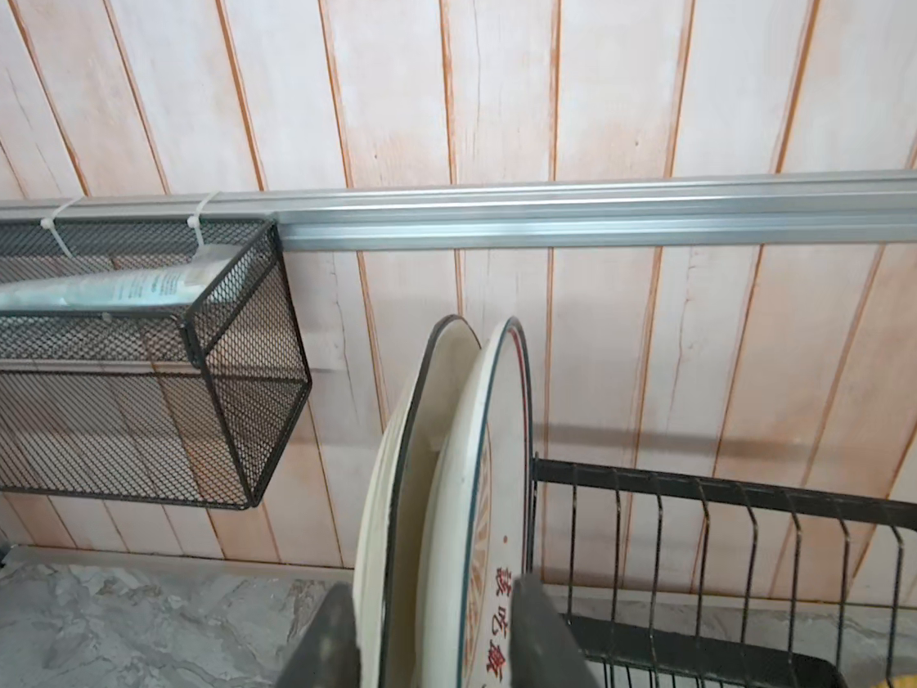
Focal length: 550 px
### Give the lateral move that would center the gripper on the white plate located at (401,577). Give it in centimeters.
left by 0.7

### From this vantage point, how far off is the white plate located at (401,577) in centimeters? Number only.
15.8

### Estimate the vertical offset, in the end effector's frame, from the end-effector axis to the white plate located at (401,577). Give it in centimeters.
down by 5.1

